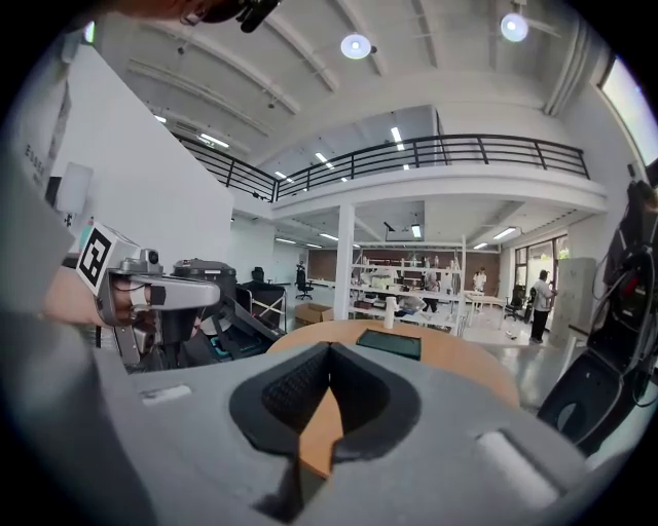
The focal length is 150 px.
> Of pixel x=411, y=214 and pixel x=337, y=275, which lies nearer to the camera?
pixel x=337, y=275
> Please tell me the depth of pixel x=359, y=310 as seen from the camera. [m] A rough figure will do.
2.8
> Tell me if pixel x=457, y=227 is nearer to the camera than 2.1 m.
No.
